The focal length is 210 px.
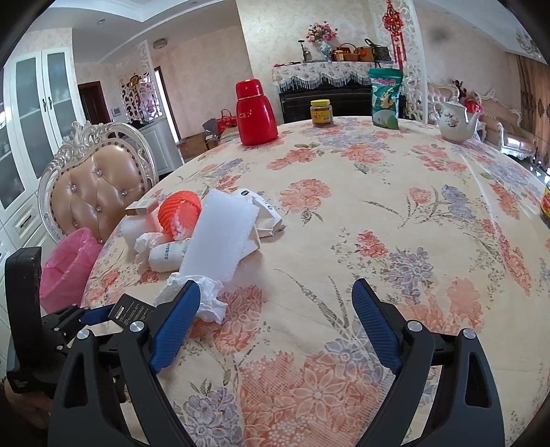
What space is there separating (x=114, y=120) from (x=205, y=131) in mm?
1816

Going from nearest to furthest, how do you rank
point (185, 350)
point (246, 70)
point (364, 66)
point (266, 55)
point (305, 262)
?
point (185, 350) → point (305, 262) → point (364, 66) → point (266, 55) → point (246, 70)

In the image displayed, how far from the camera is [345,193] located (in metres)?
0.35

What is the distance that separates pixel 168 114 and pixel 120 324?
4.24 metres

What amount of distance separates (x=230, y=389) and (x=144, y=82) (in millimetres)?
3819

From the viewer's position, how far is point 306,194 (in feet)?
1.21

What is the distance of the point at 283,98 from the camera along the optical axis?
2.03 meters

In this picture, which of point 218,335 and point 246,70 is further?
point 246,70

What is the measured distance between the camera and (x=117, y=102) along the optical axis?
7.406 feet

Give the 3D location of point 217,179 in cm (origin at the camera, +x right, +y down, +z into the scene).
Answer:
(-14.7, -11.9, 50.7)

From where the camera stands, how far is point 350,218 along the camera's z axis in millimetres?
296

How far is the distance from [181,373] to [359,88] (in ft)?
9.09

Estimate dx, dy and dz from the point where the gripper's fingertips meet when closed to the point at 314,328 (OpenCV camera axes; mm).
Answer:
(34, 57, 48)

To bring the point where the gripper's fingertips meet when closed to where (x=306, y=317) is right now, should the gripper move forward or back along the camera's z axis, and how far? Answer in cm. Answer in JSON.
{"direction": "forward", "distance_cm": 5.9}

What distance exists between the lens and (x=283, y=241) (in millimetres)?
282

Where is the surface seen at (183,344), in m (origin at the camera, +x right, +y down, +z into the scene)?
(-0.096, 0.121, 0.180)

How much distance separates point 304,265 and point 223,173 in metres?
0.39

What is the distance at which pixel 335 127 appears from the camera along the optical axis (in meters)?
0.74

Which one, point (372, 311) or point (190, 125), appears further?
point (190, 125)

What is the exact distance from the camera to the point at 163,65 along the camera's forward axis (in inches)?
111.45

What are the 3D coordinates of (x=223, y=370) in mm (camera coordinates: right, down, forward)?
(-47, 129, 155)

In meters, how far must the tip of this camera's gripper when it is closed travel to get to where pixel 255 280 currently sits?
0.11

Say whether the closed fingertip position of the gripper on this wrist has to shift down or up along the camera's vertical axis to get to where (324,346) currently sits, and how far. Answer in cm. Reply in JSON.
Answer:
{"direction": "down", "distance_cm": 6.8}

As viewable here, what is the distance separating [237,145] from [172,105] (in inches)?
153.73

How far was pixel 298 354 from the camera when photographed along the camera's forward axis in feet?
0.52

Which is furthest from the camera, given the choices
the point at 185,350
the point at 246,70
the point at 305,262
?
the point at 246,70

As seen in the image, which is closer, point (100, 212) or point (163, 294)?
point (163, 294)
